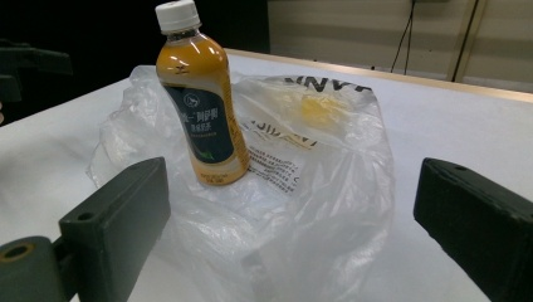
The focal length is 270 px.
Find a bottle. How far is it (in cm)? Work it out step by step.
Location: (201, 100)
Edge pixels: (173, 102), (229, 80)
Span in pixels = √((229 - 173)² + (102 - 80)²) = 60 px
Physical span ≈ 5.0 cm
Depth = focal length · physical span / span in pixels = 270 · 5.0 / 60 = 22.5 cm
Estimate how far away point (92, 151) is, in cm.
36.6
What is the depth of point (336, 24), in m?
1.556
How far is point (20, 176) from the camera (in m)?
0.342
